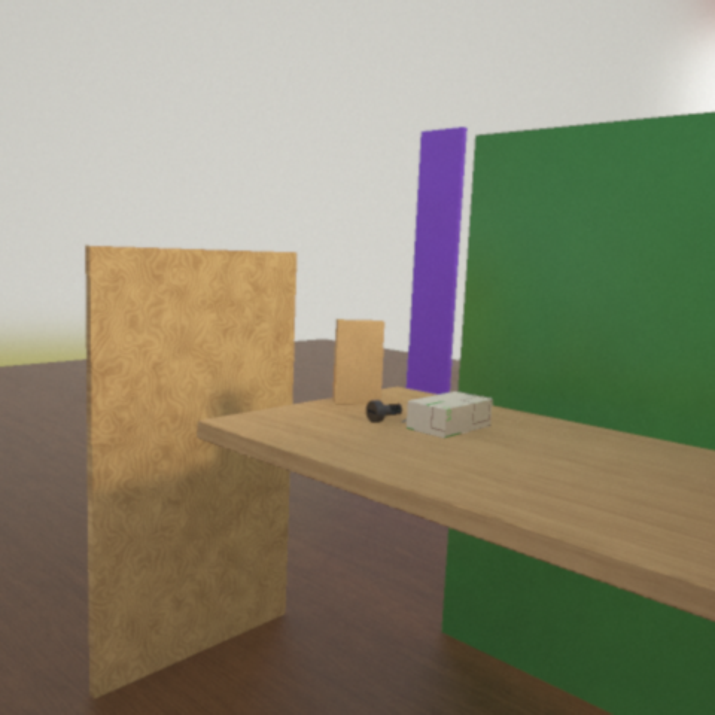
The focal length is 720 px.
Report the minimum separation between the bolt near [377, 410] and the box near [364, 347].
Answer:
approximately 109 mm
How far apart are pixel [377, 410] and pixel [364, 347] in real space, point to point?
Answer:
approximately 175 mm
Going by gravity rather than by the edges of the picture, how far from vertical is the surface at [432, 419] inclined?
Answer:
approximately 0 degrees
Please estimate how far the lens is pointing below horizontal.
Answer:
approximately 8 degrees
